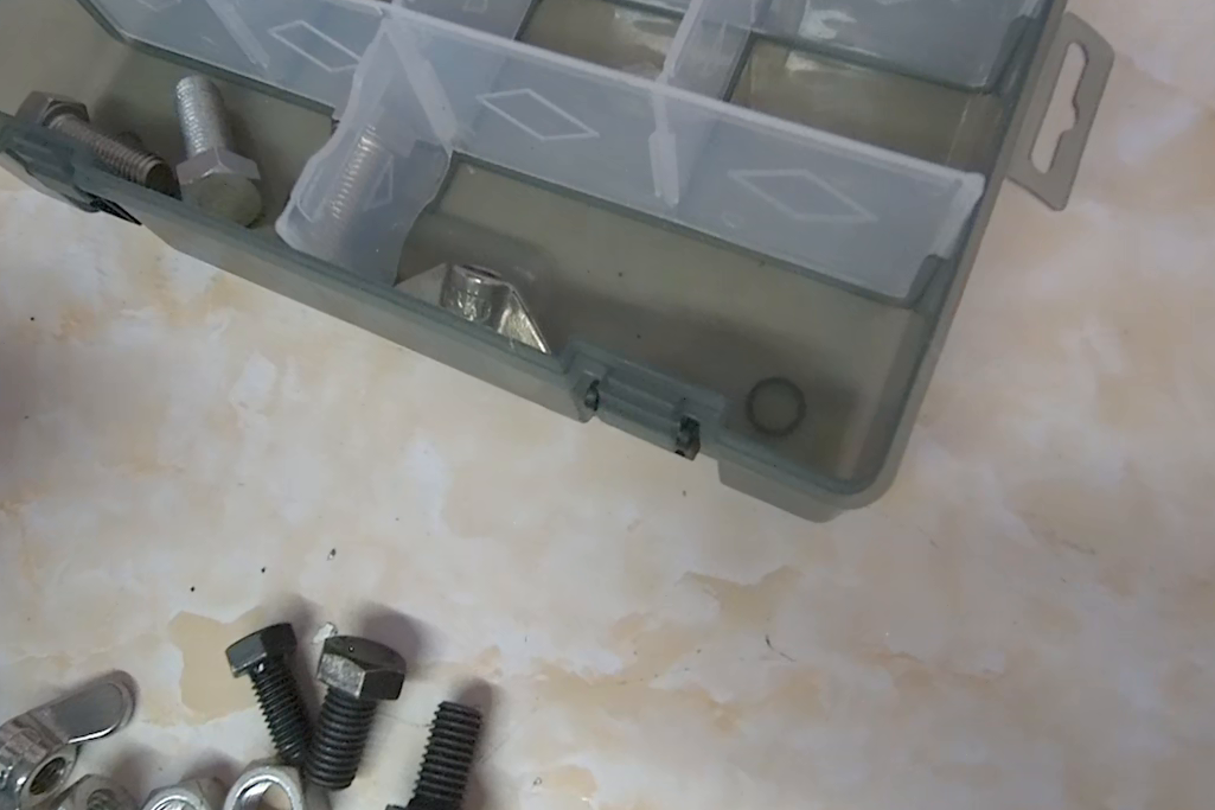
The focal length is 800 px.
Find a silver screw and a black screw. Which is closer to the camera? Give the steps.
Silver screw: at (219, 173), depth: about 24.3 cm
Black screw: at (259, 652), depth: about 21.1 cm
Compare the depths: 21.1 < 24.3
Closer: black screw
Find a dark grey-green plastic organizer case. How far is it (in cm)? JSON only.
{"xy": [788, 59], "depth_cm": 23.9}
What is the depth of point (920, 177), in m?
0.166
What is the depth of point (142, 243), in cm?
27.4
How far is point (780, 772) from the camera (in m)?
0.195
